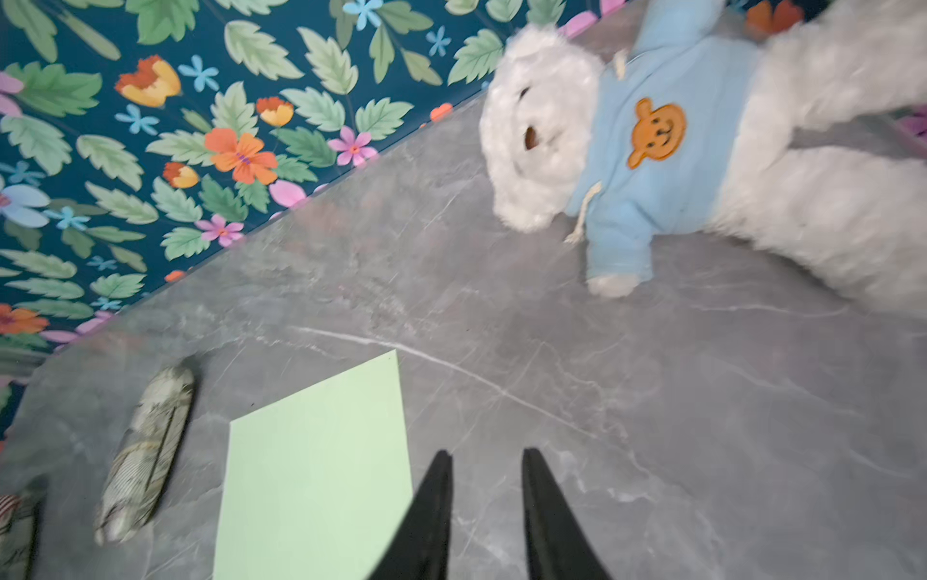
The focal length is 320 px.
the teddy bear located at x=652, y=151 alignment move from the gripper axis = right by 11 centimetres, up by 6 centimetres
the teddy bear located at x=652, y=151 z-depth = 21 centimetres
